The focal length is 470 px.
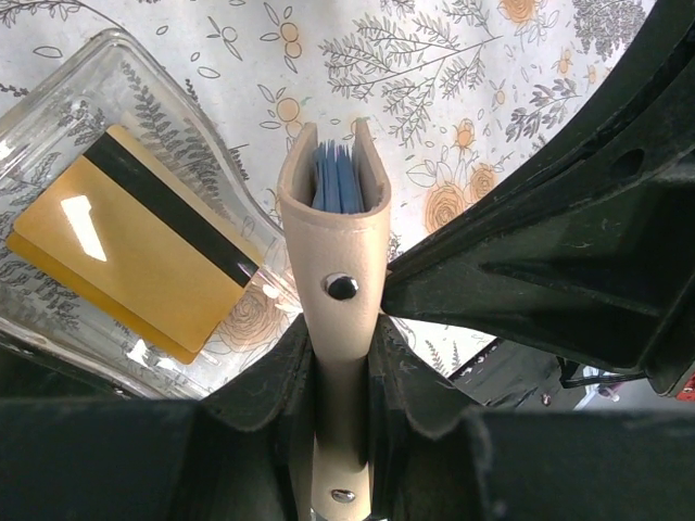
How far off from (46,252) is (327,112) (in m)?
0.144

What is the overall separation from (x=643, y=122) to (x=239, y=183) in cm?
16.3

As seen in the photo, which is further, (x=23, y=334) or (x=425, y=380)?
(x=23, y=334)

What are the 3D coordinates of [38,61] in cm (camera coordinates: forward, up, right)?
(16.9, 7.2, -11.2)

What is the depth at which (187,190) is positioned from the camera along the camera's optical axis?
0.657 feet

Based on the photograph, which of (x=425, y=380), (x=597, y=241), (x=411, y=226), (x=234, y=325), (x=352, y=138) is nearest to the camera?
(x=425, y=380)

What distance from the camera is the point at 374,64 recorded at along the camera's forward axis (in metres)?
0.259

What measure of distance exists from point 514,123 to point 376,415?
312mm

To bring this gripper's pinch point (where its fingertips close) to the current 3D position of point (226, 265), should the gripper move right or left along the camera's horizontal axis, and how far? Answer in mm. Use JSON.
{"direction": "left", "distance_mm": 55}

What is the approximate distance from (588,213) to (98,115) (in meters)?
0.177

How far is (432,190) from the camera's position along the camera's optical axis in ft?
0.971

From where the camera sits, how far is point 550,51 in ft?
1.181

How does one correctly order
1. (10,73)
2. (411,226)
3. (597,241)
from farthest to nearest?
(411,226) → (10,73) → (597,241)

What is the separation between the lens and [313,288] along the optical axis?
0.309 ft

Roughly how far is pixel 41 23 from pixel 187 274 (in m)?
0.106

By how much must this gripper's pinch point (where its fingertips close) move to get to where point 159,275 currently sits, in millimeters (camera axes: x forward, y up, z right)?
(46, 14, -78)

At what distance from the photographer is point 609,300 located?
0.127 metres

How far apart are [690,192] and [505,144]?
23.7 centimetres

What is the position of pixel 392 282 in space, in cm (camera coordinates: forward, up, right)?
(14.6, -0.7, 1.4)

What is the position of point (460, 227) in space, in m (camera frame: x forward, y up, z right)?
(0.139, 0.010, 0.034)

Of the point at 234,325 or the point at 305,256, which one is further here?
the point at 234,325

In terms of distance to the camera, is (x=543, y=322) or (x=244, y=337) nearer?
(x=543, y=322)

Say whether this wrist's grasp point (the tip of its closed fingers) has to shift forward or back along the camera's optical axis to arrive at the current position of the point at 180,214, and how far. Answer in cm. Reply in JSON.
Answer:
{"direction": "forward", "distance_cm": 5.0}

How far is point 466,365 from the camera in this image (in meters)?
0.334

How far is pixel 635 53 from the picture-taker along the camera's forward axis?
12.2 cm

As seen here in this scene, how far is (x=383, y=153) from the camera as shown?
26.9cm

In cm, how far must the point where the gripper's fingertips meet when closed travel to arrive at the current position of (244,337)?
9.4
